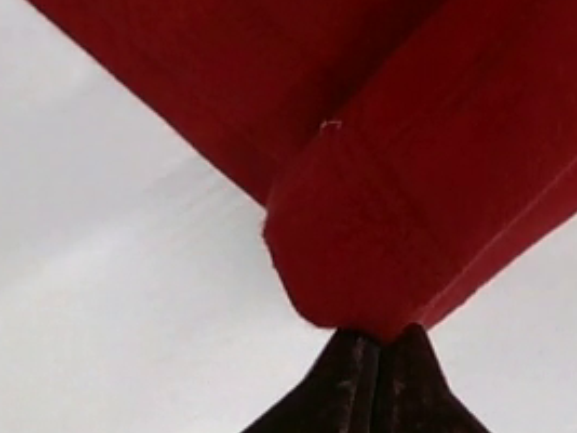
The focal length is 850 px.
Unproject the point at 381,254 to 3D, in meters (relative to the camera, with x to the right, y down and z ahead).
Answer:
(0.022, 0.009, 0.197)

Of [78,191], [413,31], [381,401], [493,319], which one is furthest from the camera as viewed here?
[493,319]

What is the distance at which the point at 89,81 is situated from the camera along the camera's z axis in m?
0.20

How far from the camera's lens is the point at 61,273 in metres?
0.23

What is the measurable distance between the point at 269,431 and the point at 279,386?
0.16m

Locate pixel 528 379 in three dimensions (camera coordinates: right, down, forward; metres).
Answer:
(0.074, 0.050, 0.252)

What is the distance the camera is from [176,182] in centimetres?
21.8

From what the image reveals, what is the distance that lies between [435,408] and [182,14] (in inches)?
5.01

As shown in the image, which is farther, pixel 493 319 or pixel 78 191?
pixel 493 319

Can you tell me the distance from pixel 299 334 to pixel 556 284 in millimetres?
75

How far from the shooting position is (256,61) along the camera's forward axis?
20.1 cm

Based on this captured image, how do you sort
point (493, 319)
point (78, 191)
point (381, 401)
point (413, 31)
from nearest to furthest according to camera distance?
point (381, 401), point (413, 31), point (78, 191), point (493, 319)

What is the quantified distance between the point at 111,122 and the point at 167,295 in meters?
0.05

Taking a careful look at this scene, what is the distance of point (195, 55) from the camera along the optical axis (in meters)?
0.20

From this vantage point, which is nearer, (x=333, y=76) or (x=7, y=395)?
(x=333, y=76)

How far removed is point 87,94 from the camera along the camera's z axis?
20.6cm

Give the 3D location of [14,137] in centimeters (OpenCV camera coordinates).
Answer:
(-6.4, -1.8, 21.1)

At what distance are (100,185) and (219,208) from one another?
29mm

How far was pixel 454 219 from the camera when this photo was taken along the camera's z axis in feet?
0.64

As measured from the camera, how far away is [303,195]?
0.20 meters

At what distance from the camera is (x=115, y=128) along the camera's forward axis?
0.690 feet

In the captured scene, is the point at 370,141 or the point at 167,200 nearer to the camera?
the point at 370,141

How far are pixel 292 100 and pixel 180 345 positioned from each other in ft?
0.26
